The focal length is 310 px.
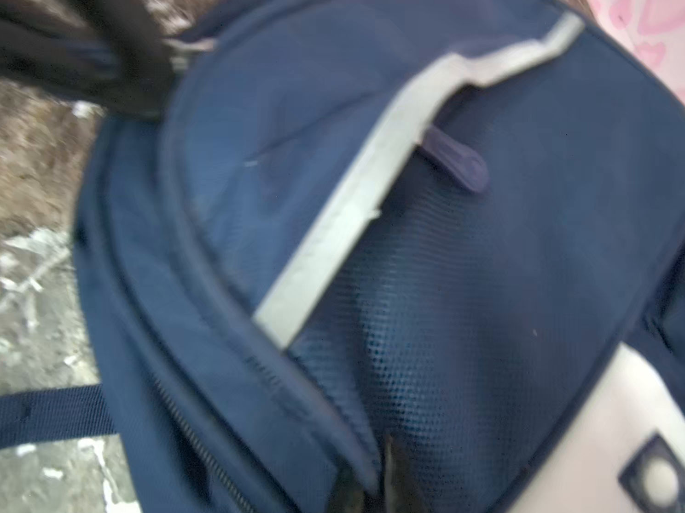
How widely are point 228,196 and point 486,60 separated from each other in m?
0.114

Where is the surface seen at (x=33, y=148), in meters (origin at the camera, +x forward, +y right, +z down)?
(0.204, -0.184, -0.061)

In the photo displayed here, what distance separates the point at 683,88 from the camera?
0.315 meters

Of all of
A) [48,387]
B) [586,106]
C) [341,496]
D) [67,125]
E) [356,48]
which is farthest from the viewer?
[67,125]

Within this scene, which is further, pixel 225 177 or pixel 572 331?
pixel 572 331

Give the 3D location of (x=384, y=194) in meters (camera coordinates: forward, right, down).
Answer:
(0.090, 0.013, -0.017)

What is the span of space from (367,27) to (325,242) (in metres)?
0.082

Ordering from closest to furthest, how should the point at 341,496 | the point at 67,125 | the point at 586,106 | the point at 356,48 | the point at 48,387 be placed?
the point at 341,496, the point at 356,48, the point at 586,106, the point at 48,387, the point at 67,125

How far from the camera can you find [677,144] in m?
0.146

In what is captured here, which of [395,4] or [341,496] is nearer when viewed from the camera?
[341,496]

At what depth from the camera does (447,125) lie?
4.41 inches

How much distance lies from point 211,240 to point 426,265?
0.061 meters

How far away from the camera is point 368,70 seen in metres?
0.102

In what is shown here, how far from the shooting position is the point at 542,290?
11.4 cm

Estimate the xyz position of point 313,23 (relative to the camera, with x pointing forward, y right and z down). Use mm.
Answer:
(104, -9, -73)

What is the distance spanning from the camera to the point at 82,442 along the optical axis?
173 mm

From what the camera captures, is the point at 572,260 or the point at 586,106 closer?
the point at 572,260

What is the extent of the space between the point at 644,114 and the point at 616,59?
0.032 m

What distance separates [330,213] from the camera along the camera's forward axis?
8.0 cm

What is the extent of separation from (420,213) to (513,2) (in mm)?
131

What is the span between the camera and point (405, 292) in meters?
0.093

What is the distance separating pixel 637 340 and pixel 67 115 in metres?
0.335

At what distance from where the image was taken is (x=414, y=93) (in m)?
0.092
